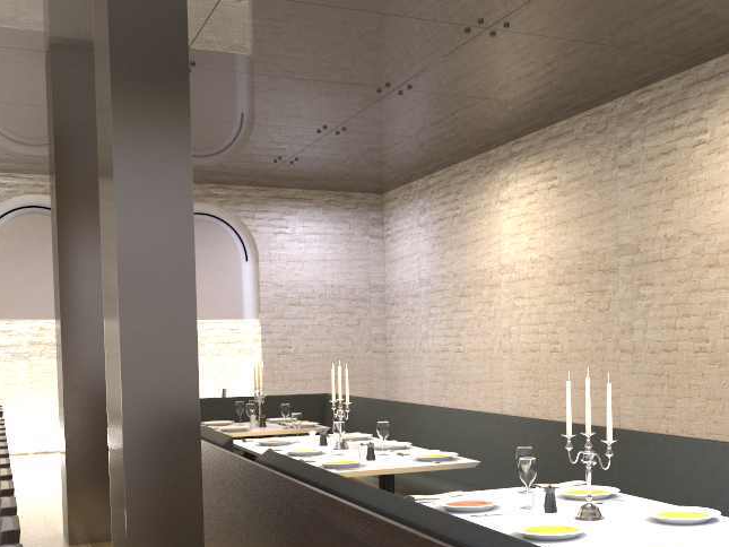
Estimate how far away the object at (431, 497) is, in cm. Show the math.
Endpoints: (406, 497), (465, 493)
Actual size: about 29.0 cm
Size in pixels = sqrt((465 - 406)^2 + (497 - 493)^2) = 59 px
Focal length: about 1000 px
Depth = focal length * actual size / size in pixels = 1000 * 29.0 / 59 = 491.5 cm
